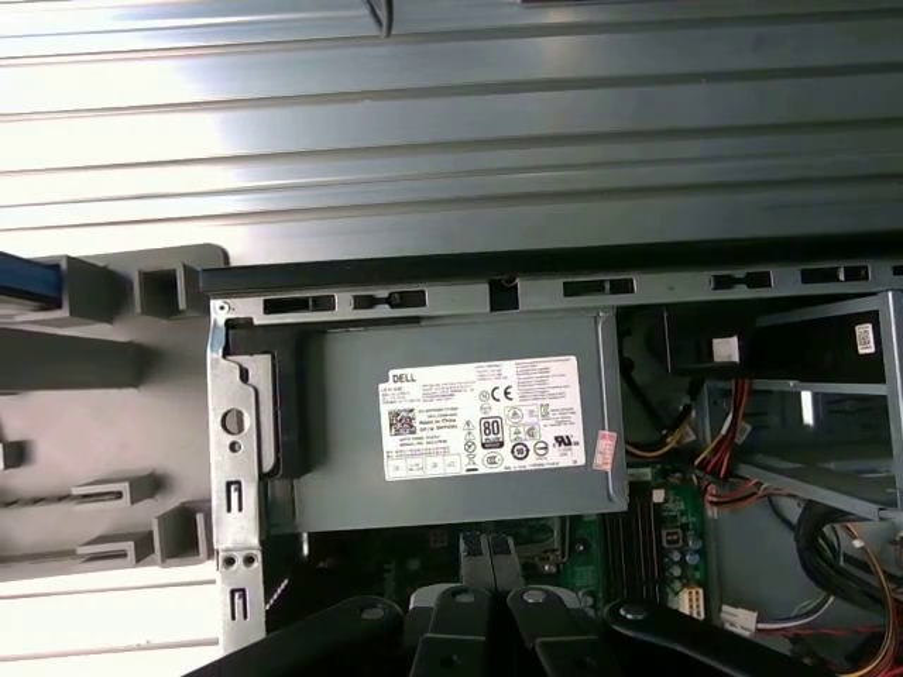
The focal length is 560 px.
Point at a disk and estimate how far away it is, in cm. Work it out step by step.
Location: (26, 277)
Edges: (25, 301), (34, 261)
Size in pixels = sqrt((34 - 25)^2 + (301 - 261)^2) = 41 px
Physical size: about 2.3 cm
Distance from the camera = focal length * physical size / size in pixels = 560 * 2.3 / 41 = 31.4 cm
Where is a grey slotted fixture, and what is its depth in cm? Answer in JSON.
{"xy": [127, 353], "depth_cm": 35.4}
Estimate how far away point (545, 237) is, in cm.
37.8
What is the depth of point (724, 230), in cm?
38.0
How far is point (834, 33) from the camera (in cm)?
38.9
